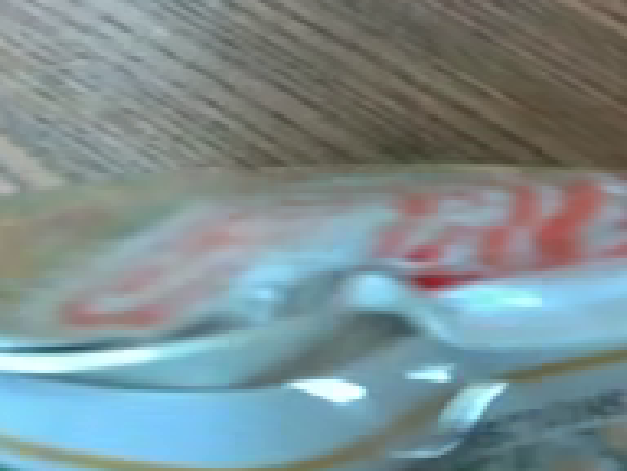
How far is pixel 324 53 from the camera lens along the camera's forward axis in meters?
0.15

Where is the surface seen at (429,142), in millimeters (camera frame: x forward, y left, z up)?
(146, -15, 12)

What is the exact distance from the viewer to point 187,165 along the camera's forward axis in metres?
0.15

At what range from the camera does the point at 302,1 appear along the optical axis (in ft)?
0.49

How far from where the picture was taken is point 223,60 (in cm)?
15.3

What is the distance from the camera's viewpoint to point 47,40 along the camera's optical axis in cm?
16.0

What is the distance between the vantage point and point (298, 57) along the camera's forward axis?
150 millimetres

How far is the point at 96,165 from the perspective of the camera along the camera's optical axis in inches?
6.25

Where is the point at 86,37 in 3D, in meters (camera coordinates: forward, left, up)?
(0.158, 0.034, 0.029)

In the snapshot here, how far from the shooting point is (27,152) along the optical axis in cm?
16.2

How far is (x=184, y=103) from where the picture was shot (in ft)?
0.51
